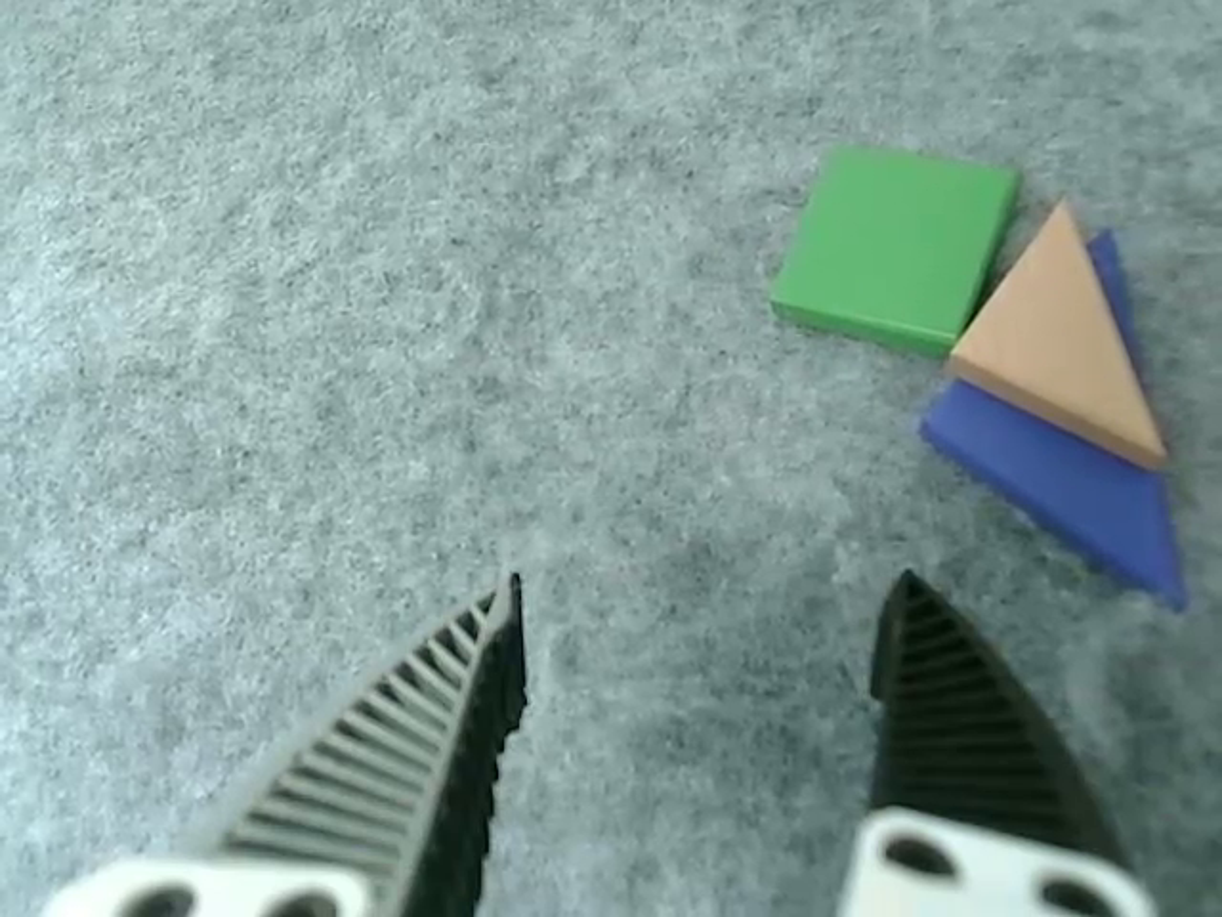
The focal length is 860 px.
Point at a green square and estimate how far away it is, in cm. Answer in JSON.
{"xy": [898, 237], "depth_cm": 16.3}
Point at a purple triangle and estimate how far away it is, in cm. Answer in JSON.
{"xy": [1104, 505], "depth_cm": 13.8}
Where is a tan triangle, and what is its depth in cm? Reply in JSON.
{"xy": [1041, 344], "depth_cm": 14.2}
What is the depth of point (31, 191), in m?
0.256
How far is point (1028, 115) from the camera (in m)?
0.174
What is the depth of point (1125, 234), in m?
0.160
